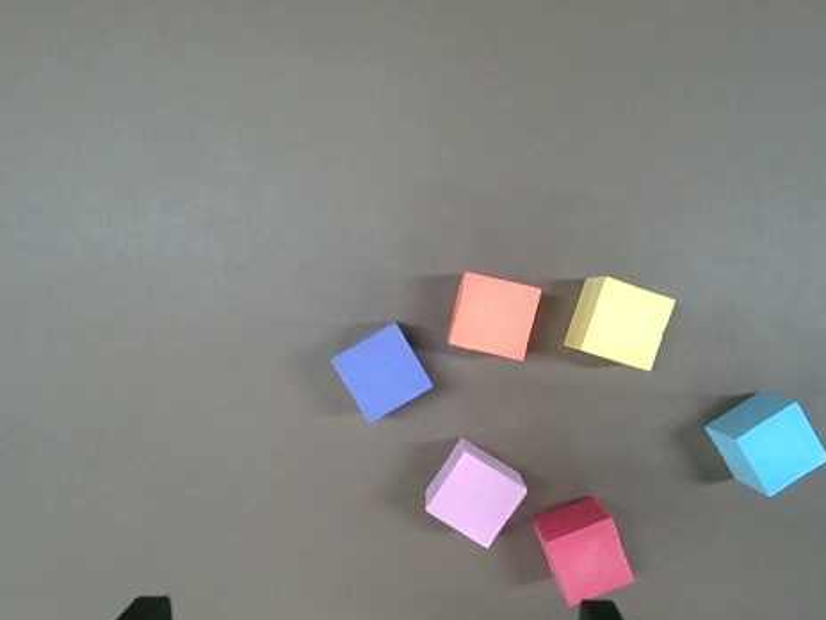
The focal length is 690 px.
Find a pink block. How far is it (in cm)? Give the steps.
Pixel: (474, 494)
Edge pixels: (440, 472), (509, 515)
Apparent span = √((509 - 440)² + (515 - 472)²) = 81 px
Actual span ≈ 6.8 cm
Depth = focal length · actual span / apparent span = 690 · 6.8 / 81 = 57.9 cm
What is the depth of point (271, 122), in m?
0.588
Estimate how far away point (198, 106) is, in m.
0.585
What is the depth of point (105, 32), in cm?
57.6
